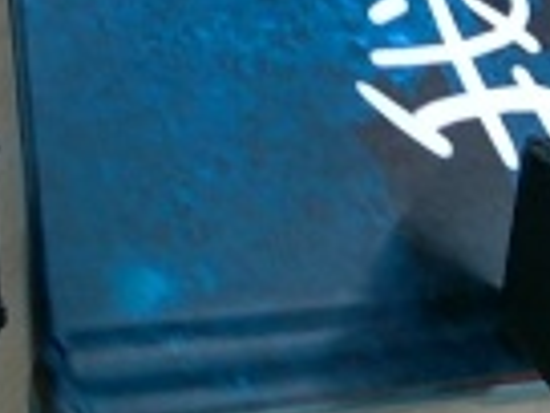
- What is the true 3D distance from the surface at (x=143, y=58) to the surface at (x=499, y=313)?
- 5.2 centimeters.
- How much distance separates the camera from the surface at (x=143, y=58)?
- 10.9 centimeters.
- How far does the camera sit from the surface at (x=99, y=26)?
- 11.1 centimeters.
- Find the depth of the surface at (x=398, y=38).
- 12.8 centimeters.
- What distance is the surface at (x=454, y=172) from the camera at?
- 11.4 centimeters.
